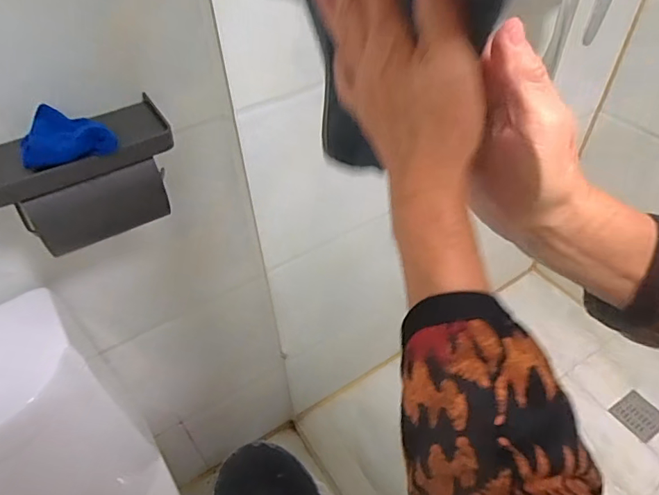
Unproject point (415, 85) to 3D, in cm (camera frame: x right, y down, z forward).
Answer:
(4.1, -7.7, 22.8)

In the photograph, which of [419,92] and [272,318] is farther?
[272,318]

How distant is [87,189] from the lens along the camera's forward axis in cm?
45.3

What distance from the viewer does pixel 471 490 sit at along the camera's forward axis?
7.74 inches

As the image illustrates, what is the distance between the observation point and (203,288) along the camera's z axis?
0.76m

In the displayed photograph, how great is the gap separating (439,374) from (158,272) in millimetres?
550

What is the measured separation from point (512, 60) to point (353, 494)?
3.530 ft

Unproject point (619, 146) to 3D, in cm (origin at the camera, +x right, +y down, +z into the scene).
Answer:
(63.7, -22.2, 105.5)

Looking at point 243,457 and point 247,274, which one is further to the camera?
point 243,457

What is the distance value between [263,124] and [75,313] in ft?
1.15

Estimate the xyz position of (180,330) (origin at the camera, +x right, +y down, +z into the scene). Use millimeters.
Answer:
(-245, 136, 786)

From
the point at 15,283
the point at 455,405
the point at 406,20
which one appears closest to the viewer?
the point at 455,405

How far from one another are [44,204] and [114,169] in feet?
0.22

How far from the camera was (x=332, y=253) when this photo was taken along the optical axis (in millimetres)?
873

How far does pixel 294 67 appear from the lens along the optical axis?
1.970 ft

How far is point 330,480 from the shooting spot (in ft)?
3.58

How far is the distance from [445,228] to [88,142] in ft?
1.15

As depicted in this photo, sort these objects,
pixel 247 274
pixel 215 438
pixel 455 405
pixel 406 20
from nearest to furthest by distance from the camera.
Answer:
pixel 455 405
pixel 406 20
pixel 247 274
pixel 215 438

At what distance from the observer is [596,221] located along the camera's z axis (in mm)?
248

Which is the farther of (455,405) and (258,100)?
(258,100)

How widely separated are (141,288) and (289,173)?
0.889 feet

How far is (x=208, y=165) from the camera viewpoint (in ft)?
2.07

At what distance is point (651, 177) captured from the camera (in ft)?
3.42
